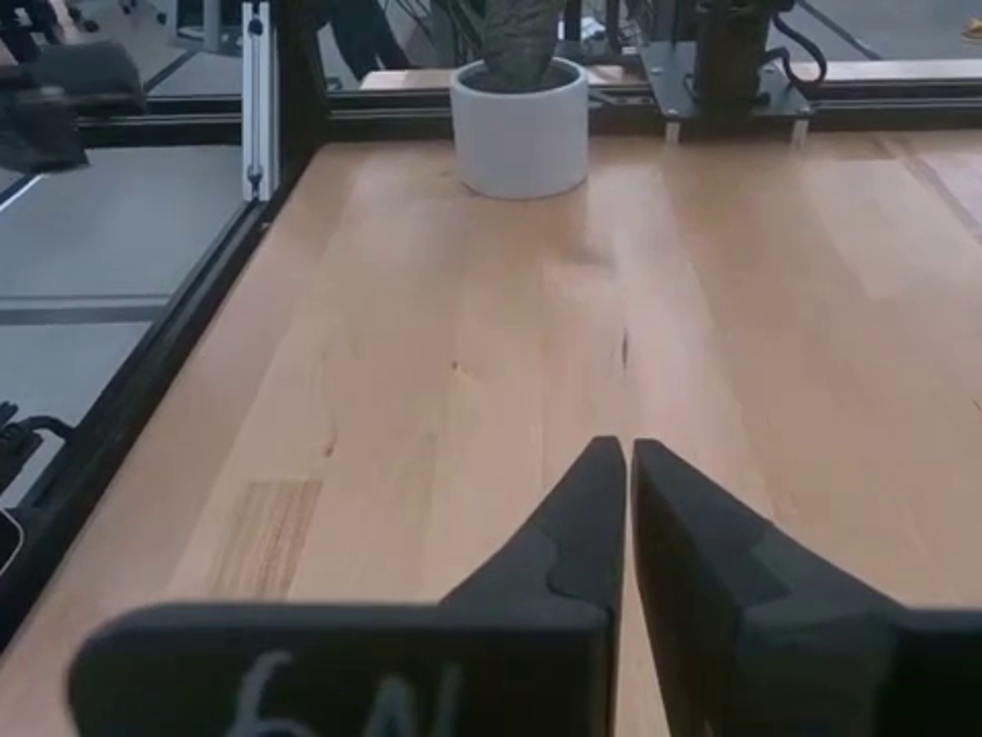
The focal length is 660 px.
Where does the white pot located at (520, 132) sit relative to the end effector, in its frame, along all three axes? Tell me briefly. The move is 44mm to the left, 48mm up and 390mm forward.
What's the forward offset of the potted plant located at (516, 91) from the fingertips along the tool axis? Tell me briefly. The potted plant located at (516, 91) is 416mm ahead.
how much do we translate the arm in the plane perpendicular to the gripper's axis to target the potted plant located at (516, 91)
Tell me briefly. Adjust 48mm to the left and 75mm up.
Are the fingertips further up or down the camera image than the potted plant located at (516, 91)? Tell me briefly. In the camera image, the fingertips appear further down.
